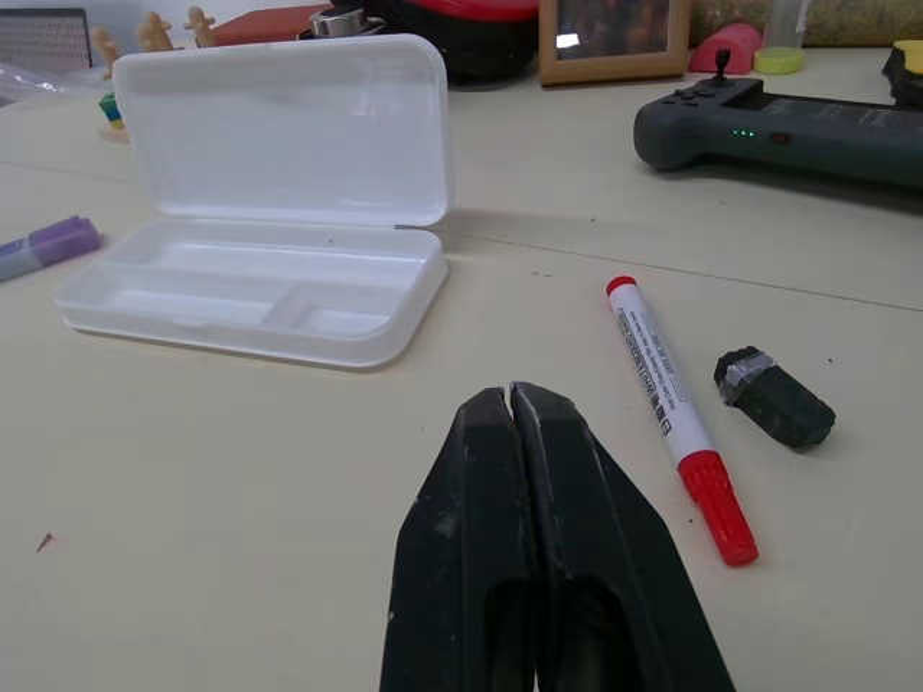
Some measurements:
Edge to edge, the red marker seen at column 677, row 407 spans 13mm.
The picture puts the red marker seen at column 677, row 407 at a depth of 192mm.
